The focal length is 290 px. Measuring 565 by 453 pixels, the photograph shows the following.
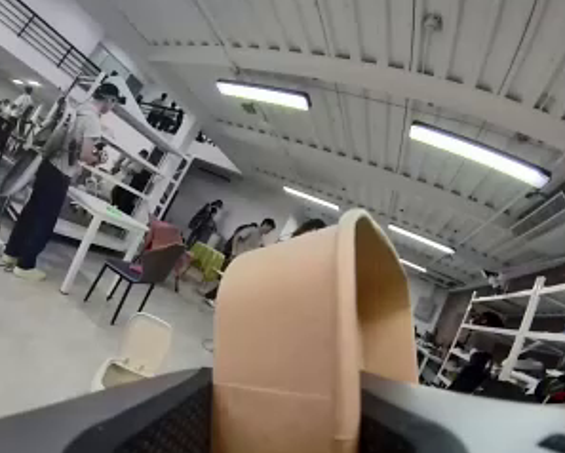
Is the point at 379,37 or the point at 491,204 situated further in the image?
the point at 491,204

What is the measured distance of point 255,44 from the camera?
255.3cm

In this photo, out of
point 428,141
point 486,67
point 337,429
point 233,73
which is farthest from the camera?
point 233,73

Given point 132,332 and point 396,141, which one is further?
point 396,141

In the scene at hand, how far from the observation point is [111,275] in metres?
2.808

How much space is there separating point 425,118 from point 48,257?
3.832m

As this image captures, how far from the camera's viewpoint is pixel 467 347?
12.437 feet

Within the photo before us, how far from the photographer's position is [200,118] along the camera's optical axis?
446.9 centimetres

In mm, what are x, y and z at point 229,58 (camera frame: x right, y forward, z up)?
(-524, 2715, 1773)

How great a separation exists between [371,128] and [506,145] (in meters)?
1.397

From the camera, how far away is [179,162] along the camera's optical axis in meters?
4.359

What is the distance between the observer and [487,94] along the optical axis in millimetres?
1833

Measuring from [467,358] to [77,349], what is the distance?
4.095m

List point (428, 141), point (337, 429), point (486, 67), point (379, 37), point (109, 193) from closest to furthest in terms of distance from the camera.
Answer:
point (337, 429) → point (486, 67) → point (379, 37) → point (428, 141) → point (109, 193)

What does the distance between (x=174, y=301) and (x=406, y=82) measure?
127.26 inches

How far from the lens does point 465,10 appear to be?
53.78 inches

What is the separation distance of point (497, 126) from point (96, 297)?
3.694 m

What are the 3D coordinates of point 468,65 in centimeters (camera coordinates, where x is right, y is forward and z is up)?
(135.3, 173.9, 113.2)

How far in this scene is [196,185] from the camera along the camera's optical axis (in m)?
5.429

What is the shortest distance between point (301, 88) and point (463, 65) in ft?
5.459

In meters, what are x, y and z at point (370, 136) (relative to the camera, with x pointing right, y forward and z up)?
(1.041, 3.283, 1.059)

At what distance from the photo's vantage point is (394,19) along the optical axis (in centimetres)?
169.7

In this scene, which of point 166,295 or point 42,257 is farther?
point 166,295
